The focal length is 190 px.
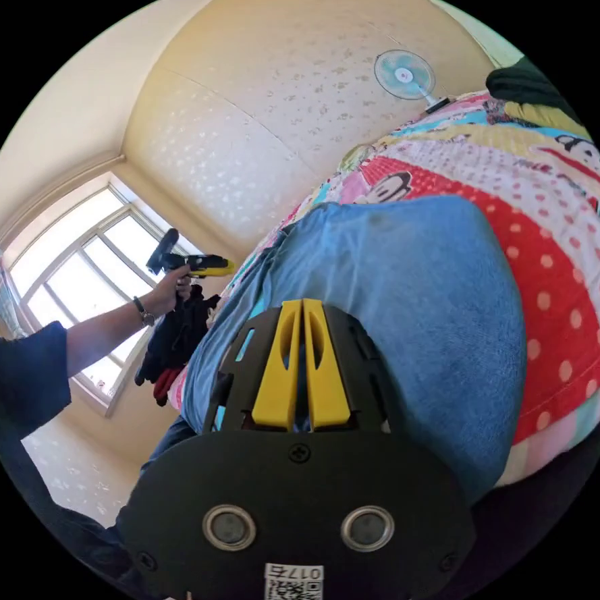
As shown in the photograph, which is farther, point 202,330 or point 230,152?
point 230,152

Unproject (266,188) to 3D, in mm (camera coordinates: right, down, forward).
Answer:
(-303, -1033, 1567)

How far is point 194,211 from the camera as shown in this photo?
1899 millimetres

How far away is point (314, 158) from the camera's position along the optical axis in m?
1.288

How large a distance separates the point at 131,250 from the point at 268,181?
1.633m

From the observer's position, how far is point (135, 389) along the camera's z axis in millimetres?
1052

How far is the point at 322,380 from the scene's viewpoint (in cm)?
7.0

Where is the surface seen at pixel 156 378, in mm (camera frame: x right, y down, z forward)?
(-633, 338, 641)

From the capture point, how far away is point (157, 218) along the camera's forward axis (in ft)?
5.539

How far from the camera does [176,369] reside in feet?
2.102

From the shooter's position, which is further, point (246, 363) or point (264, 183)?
point (264, 183)

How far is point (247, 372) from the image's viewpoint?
72mm

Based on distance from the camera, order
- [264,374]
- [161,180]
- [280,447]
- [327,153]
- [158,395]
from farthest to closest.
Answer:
[161,180], [327,153], [158,395], [264,374], [280,447]

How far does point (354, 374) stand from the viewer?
0.071 meters

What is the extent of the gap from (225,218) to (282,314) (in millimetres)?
2163

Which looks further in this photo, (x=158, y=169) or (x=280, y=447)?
(x=158, y=169)

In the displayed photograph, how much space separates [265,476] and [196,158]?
2289mm

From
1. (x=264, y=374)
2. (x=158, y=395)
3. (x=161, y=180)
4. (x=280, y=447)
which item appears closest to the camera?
(x=280, y=447)

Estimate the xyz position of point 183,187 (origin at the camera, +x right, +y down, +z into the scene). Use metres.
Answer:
(-1.314, -1.288, 1.697)

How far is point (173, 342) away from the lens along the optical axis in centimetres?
60.0

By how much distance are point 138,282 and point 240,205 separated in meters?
1.322

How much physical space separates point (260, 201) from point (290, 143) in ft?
2.042

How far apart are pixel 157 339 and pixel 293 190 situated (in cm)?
154.6
